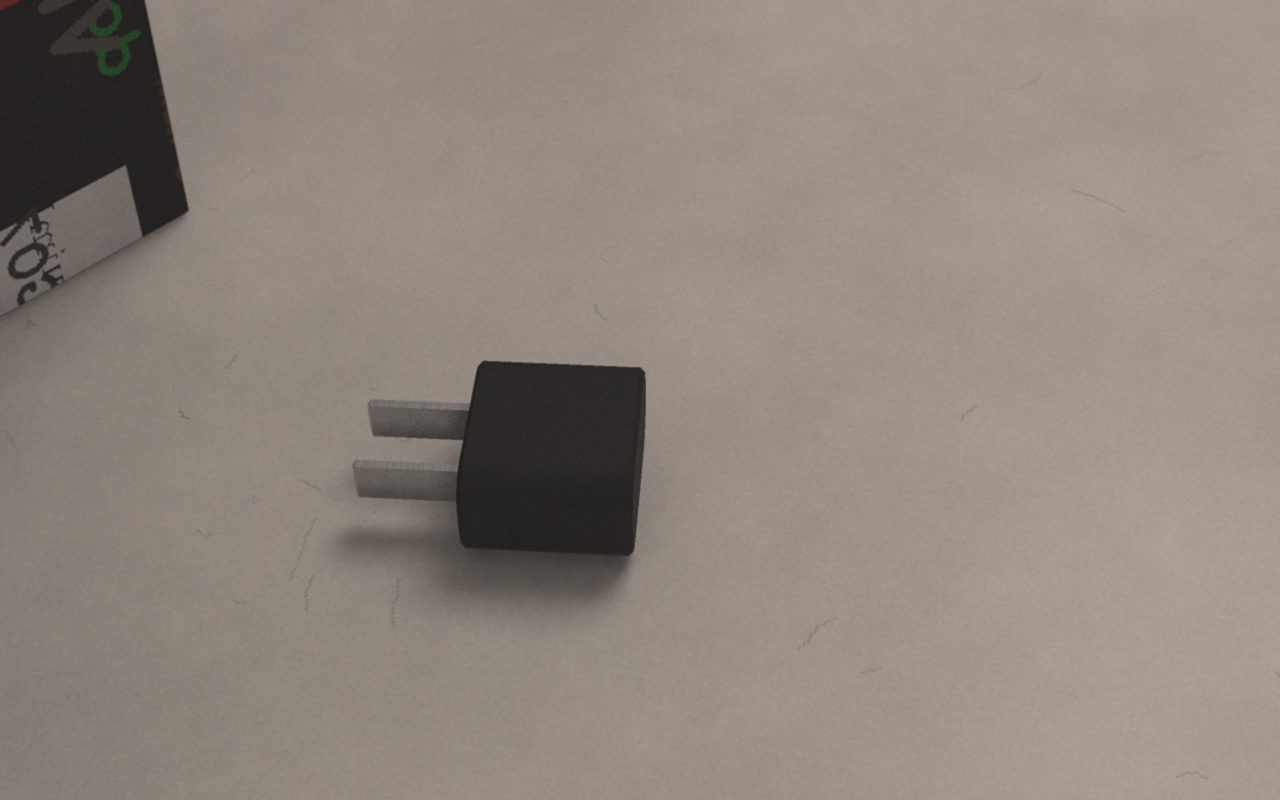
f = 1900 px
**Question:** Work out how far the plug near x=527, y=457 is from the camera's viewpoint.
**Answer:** approximately 10.6 inches

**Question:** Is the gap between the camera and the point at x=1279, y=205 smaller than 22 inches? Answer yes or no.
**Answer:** yes

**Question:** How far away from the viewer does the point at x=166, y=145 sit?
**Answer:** approximately 12.7 inches

